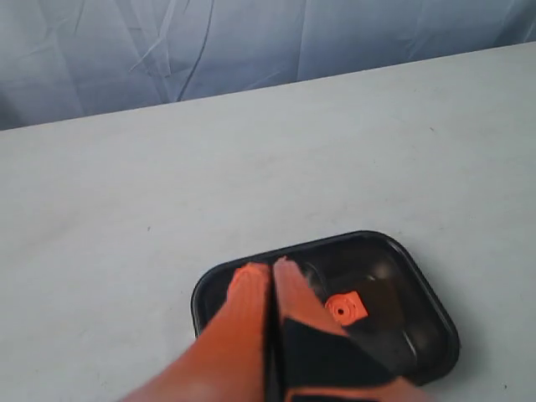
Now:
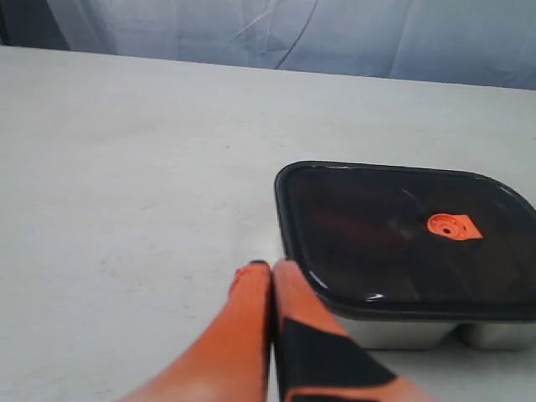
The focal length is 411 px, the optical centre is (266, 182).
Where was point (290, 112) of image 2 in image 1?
[203, 160]
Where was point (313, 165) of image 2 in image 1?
[223, 269]
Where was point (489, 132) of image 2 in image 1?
[390, 132]
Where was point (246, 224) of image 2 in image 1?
[178, 320]
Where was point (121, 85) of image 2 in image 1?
[28, 173]
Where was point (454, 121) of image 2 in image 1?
[358, 126]
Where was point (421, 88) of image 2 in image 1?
[327, 87]
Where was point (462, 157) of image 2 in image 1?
[366, 173]
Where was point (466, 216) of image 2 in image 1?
[355, 292]
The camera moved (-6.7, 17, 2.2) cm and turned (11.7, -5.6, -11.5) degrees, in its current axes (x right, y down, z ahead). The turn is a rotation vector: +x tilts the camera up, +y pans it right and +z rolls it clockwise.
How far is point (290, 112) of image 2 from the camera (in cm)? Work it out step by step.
Same point in image 1: (203, 160)
Lens distortion: small
Corrected for the turn = (203, 160) rotated by (-11.7, 5.6, 11.5) degrees = (240, 236)
Disparity in y = 236 - 112 = 124 px
Pixels from centre = 236 - 182 = 54 px
Depth = (focal length * move down - pixels from centre * move ahead) / disparity = (411 * 17 - 54 * 2.2) / 124 = (6987 - 118.8) / 124 = 6868.2 / 124 = 55.4 cm
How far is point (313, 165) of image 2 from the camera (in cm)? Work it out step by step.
Same point in image 1: (223, 269)
Lens distortion: small
Corrected for the turn = (223, 269) rotated by (-11.7, 5.6, 11.5) degrees = (236, 353)
Disparity in y = 353 - 165 = 188 px
Pixels from centre = 353 - 182 = 171 px
Depth = (focal length * move down - pixels from centre * move ahead) / disparity = (411 * 17 - 171 * 2.2) / 188 = (6987 - 376.2) / 188 = 6610.8 / 188 = 35.2 cm
